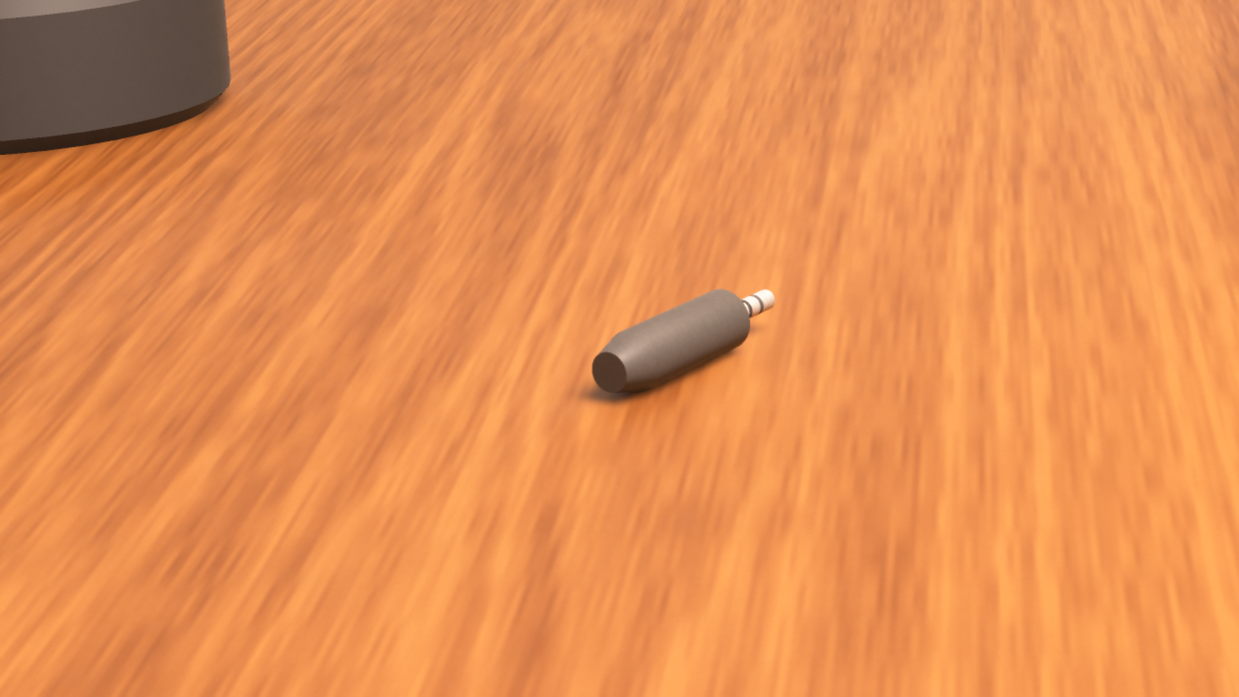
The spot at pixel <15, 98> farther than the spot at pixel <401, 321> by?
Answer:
The spot at pixel <15, 98> is 143 millimeters farther back.
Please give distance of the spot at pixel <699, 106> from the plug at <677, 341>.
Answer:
The distance is about 218 millimeters.
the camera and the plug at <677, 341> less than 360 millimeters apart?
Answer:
Nope
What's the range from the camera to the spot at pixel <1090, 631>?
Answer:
Approximately 423 millimeters.
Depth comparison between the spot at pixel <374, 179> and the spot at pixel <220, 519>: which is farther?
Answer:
the spot at pixel <374, 179>
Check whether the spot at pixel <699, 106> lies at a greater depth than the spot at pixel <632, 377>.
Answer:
Yep
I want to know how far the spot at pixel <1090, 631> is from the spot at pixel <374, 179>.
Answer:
Best guess: 298 millimeters.
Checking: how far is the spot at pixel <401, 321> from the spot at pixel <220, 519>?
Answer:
Roughly 105 millimeters in a straight line.
